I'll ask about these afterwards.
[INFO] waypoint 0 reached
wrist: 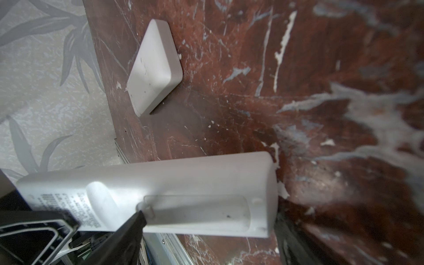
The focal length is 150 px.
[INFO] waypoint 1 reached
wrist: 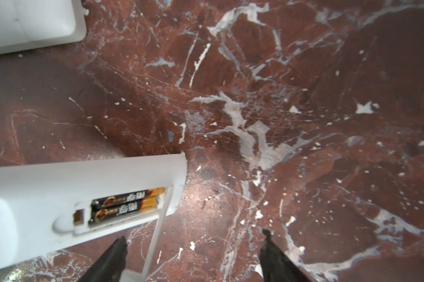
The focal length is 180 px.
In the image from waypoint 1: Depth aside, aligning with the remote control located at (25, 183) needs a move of 7 centimeters to the left and 4 centimeters up.
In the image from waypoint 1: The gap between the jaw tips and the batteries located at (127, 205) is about 4 centimeters.
